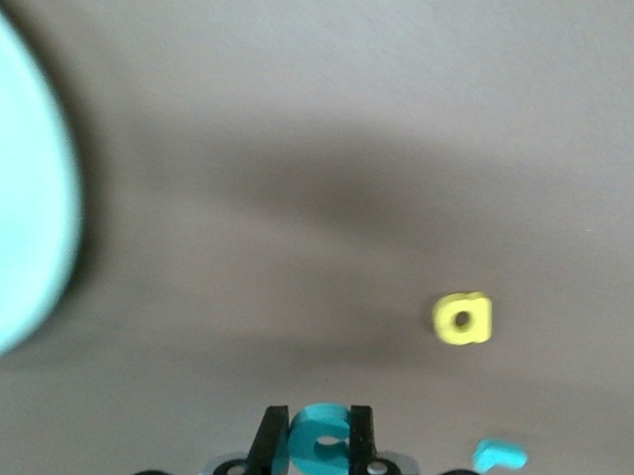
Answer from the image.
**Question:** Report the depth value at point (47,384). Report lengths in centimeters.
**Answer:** 25.0 centimeters.

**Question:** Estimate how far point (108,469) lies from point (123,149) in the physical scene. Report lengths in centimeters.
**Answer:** 18.3 centimeters.

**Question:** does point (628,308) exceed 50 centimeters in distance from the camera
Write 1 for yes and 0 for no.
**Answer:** 0

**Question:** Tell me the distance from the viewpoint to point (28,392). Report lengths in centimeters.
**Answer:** 25.2 centimeters.

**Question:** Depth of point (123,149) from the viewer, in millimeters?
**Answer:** 208 millimeters.

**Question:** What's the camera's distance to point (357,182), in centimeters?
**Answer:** 20.5 centimeters.

